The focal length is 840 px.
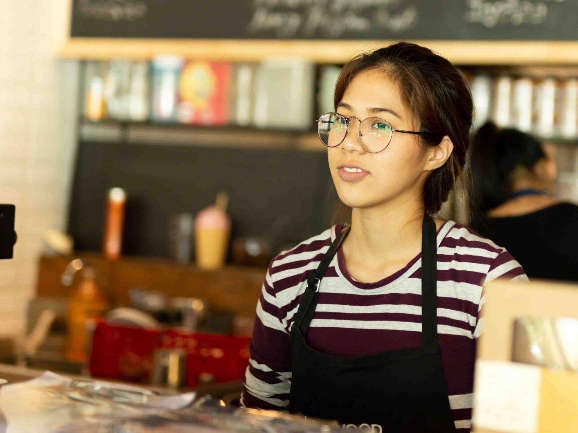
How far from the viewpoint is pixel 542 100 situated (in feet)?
10.1

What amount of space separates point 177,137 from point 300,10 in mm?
873

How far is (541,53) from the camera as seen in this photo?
2780mm

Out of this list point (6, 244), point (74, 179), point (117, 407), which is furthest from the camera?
point (74, 179)

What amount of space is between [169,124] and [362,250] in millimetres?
2076

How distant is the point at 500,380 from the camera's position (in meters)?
0.88

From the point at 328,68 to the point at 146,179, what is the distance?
913 mm

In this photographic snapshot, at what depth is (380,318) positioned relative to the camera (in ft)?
4.59

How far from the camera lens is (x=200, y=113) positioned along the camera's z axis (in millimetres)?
3394

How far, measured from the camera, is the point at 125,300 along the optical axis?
3.33m

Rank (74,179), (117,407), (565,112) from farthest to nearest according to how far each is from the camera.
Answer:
(74,179) → (565,112) → (117,407)

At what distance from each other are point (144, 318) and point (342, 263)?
1.49 meters

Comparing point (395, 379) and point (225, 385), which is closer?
point (395, 379)

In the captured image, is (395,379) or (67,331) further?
(67,331)

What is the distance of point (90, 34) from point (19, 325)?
1.22 metres

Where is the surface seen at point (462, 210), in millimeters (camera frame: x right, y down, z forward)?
(380, -12, 1826)

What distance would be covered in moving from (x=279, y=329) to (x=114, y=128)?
242 cm

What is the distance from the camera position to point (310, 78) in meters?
3.18

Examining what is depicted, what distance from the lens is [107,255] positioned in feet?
11.3

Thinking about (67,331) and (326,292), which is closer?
(326,292)

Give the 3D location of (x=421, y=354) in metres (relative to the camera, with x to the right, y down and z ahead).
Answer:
(0.21, 0.22, 1.34)

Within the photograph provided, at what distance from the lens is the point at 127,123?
3.51m

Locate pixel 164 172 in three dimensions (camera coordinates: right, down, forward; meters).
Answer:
(-0.52, -0.18, 3.51)
